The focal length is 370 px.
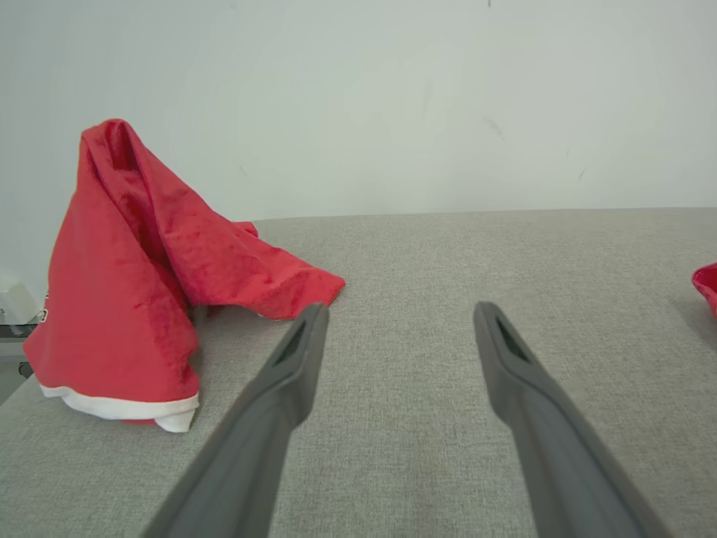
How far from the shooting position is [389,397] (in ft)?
0.720

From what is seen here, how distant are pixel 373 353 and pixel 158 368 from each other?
129 millimetres

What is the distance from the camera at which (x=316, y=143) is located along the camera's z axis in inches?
24.98

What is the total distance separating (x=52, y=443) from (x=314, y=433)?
0.172m

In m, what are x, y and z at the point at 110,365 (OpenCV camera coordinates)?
(-0.142, 0.055, 0.216)

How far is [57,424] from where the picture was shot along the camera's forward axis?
247 millimetres

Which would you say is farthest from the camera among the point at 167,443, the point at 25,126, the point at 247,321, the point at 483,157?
the point at 25,126

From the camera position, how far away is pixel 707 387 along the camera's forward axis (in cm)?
19.3

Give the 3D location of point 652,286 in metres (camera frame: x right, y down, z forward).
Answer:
(0.239, 0.014, 0.272)

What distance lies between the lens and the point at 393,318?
0.276 metres

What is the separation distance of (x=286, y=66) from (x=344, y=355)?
50.8cm

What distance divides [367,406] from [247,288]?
4.68 inches

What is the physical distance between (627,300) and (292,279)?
0.261m

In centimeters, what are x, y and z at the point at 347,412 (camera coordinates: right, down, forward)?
(-0.7, 8.6, 21.5)

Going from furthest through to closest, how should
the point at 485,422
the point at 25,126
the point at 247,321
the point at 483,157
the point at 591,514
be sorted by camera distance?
the point at 25,126 → the point at 483,157 → the point at 247,321 → the point at 485,422 → the point at 591,514

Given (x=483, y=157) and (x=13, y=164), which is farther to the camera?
(x=13, y=164)

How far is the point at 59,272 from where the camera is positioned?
0.762 ft

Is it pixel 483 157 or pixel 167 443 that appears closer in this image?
pixel 167 443

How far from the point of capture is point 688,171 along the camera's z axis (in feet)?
1.895

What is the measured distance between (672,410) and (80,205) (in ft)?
1.199

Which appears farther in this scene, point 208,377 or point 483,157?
point 483,157

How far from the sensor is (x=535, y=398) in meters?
0.070

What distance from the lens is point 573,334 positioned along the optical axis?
0.239m
